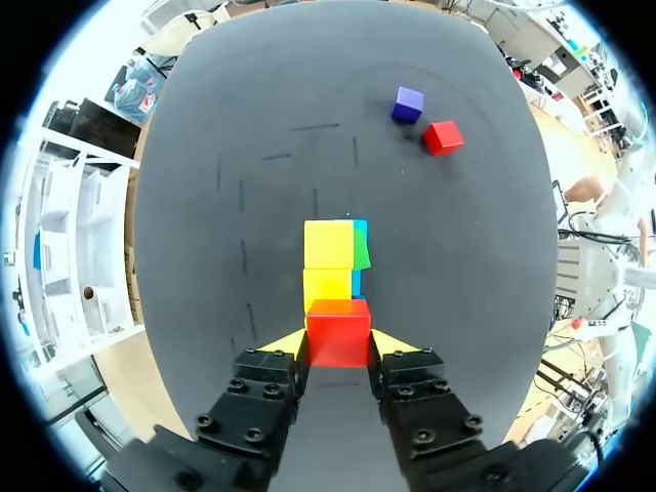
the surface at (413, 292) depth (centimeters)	22.0
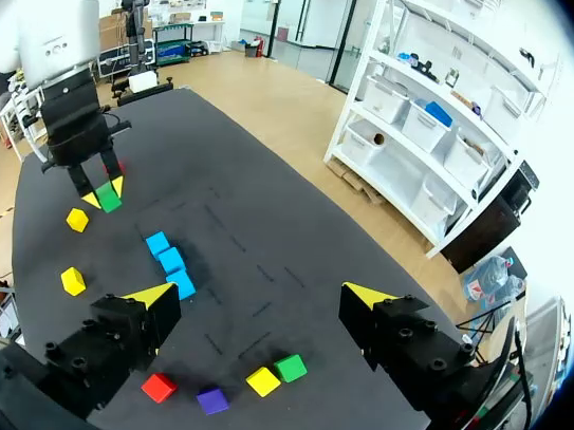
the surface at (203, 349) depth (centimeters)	24.8
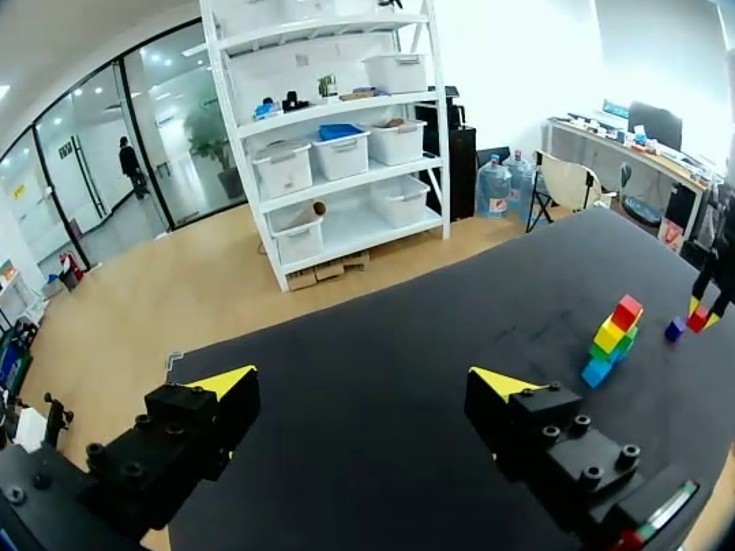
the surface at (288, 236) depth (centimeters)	151.9
